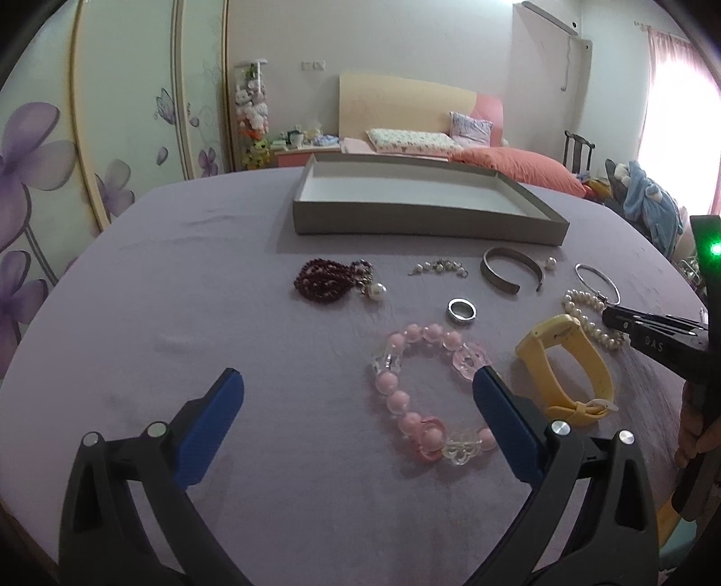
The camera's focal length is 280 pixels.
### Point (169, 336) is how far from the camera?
Approx. 6.4 in.

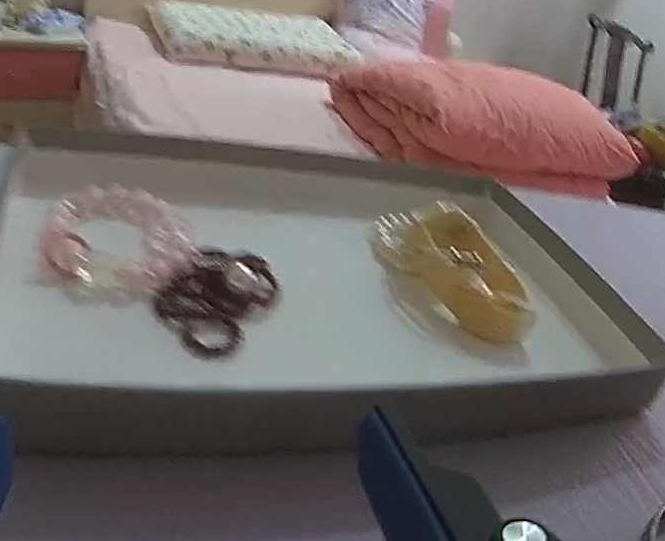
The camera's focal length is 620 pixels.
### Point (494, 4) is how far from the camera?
Approx. 104.9 in.

